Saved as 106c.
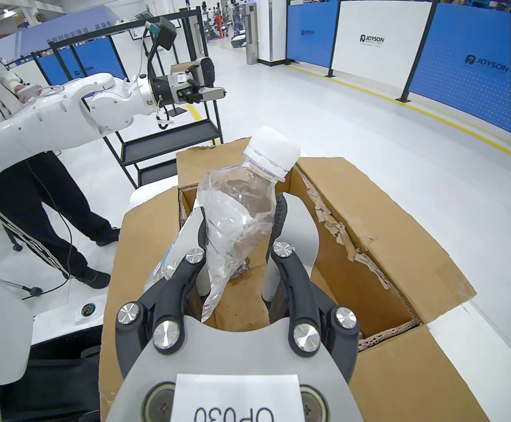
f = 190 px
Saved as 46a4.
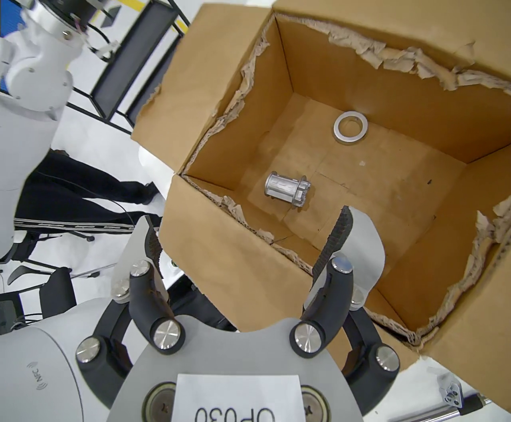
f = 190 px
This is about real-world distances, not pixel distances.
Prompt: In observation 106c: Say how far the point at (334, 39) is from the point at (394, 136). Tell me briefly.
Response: Around 7.3 ft.

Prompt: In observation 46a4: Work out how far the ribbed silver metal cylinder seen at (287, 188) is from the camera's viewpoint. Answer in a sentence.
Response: The camera is 1.0 ft from the ribbed silver metal cylinder seen at (287, 188).

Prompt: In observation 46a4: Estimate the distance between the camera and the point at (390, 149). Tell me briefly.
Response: Roughly 0.9 ft.

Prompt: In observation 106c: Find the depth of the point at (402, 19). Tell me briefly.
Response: Estimated at 6.5 ft.

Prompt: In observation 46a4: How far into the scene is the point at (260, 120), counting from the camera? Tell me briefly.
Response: About 1.1 ft.

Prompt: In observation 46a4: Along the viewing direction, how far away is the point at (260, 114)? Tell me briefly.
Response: It's 1.0 ft away.

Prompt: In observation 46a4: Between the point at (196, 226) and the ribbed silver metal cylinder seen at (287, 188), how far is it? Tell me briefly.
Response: Close to 0.5 ft.

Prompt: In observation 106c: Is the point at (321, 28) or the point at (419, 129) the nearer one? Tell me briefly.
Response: The point at (419, 129).

